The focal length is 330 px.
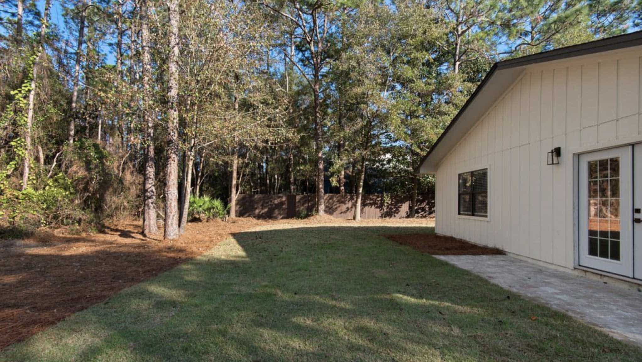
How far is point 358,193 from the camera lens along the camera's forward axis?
722 inches

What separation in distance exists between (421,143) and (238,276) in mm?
13901

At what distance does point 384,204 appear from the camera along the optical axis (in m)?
19.6

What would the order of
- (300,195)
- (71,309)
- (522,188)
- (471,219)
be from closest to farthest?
(71,309) → (522,188) → (471,219) → (300,195)

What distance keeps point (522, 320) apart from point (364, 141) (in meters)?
14.2

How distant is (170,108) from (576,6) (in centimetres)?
2213

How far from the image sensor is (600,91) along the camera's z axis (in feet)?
15.8

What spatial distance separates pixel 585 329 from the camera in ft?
9.96

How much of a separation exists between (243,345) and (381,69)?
15.8 metres

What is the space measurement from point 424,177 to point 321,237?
1105 centimetres

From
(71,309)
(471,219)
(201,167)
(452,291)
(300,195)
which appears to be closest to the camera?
(71,309)

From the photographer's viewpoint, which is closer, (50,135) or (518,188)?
(518,188)

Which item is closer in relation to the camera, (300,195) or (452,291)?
(452,291)

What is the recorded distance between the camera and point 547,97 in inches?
231

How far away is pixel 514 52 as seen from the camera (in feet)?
66.8

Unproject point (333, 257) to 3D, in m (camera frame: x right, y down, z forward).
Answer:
(0.25, 1.54, 6.69)

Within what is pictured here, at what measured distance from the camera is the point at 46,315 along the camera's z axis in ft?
11.2

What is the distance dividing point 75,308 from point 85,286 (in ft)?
3.40

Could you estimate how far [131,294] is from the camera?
4.14 m

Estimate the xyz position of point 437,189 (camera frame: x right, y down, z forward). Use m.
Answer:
(3.87, 0.29, 11.05)

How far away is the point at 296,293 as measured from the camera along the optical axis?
419cm

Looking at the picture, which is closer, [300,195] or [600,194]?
[600,194]

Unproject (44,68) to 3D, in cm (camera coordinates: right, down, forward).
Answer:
(-843, -342, 1013)
